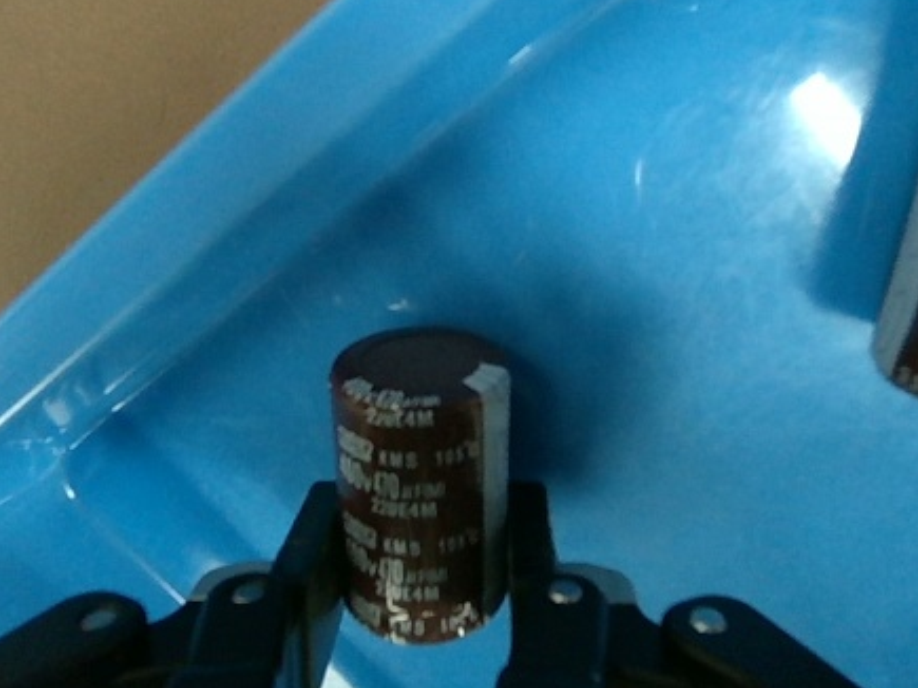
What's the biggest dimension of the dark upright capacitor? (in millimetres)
52
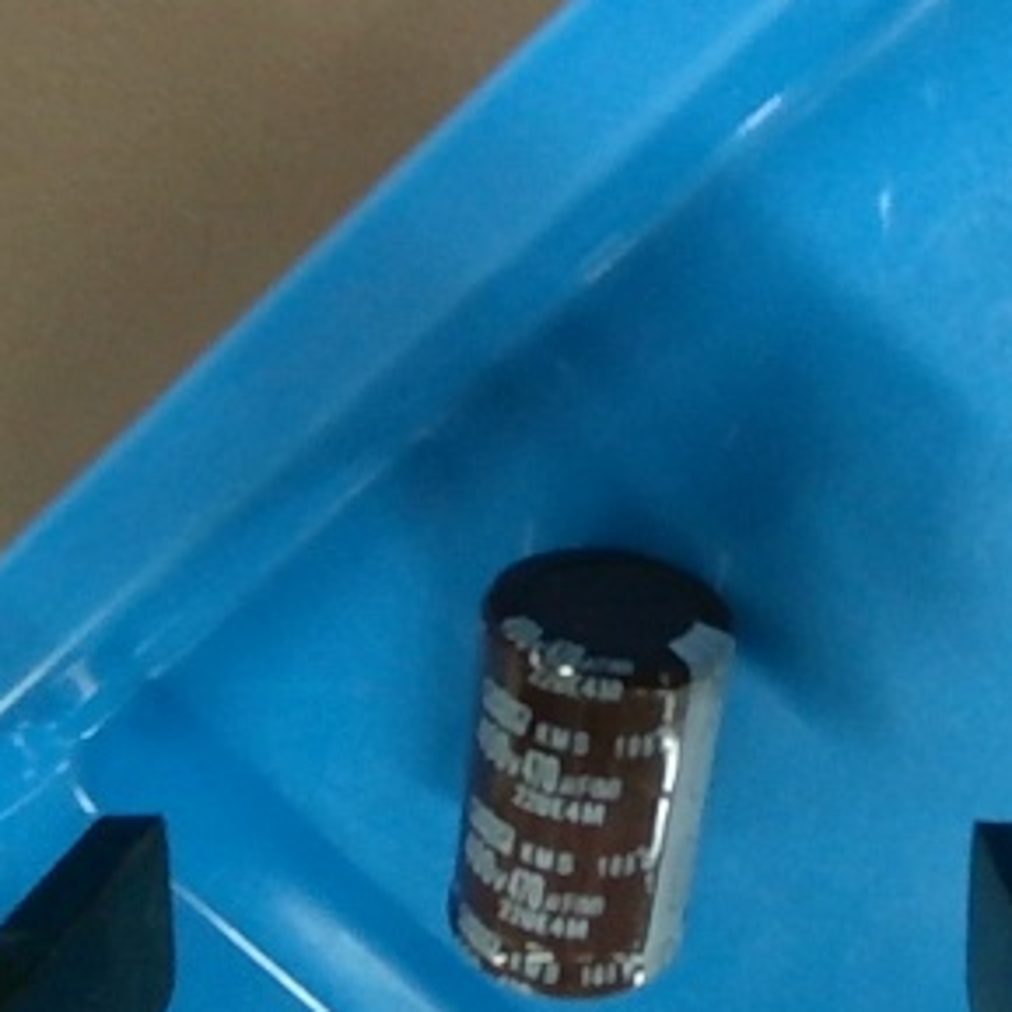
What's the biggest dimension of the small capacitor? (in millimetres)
53
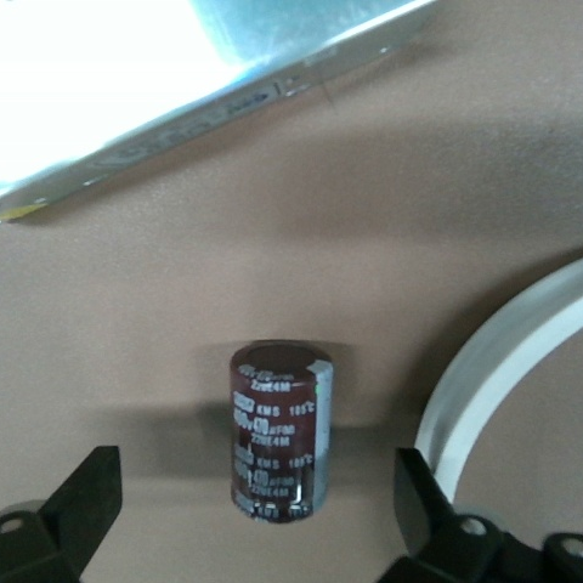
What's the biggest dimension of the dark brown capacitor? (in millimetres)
53
